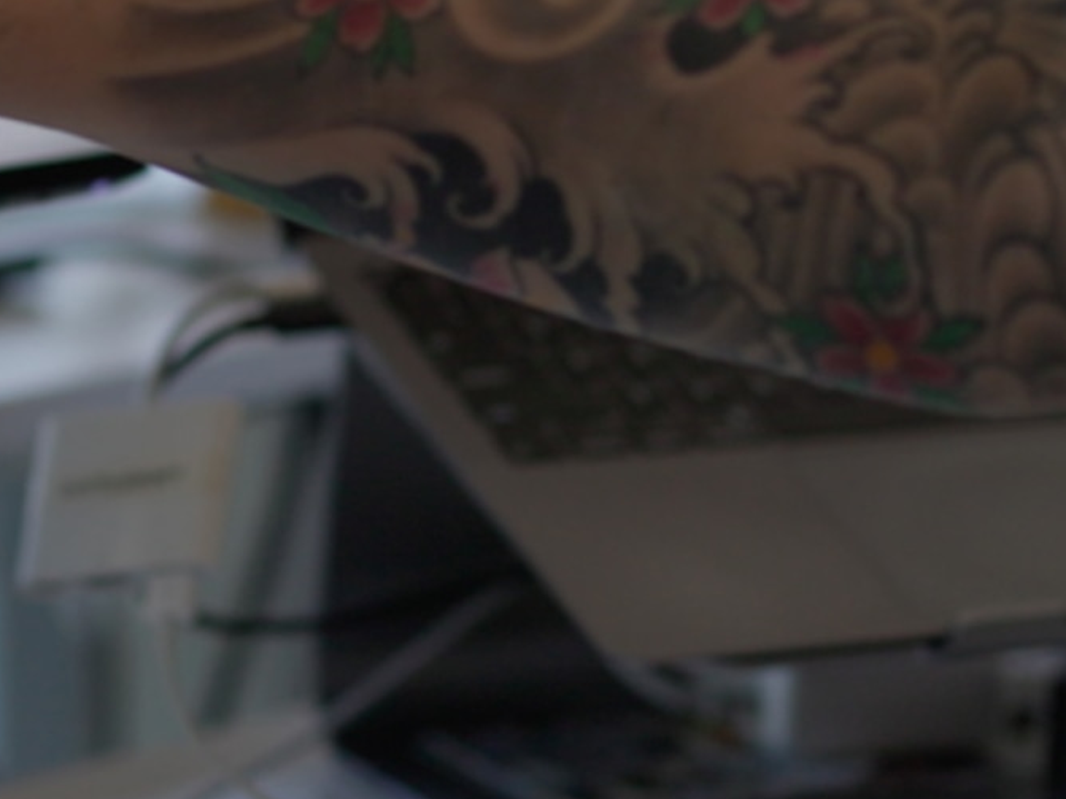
Input: Does the laptop keyboard seen at (612,382) sit beyond the 70 inches mark from the camera?
Output: no
Input: Find the distance between the spot at (599,577) and the camera. Answer in inches. No need to be exact.
Output: 49 inches
Input: How much distance separates the camera from the spot at (301,34)? Answer in inches. No need to be exact.
Output: 41 inches
Input: What's the camera's distance to the spot at (669,78)? Answer in inches. No need to be exact.
Output: 40 inches
Input: From the camera, how far is the spot at (760,70)? Answer in inches. No need to be exact.
Output: 40 inches
Input: What is the direct line distance between the spot at (301,34) and the laptop keyboard seen at (612,382)? Answer in inches. No need to be exact.
Output: 12 inches
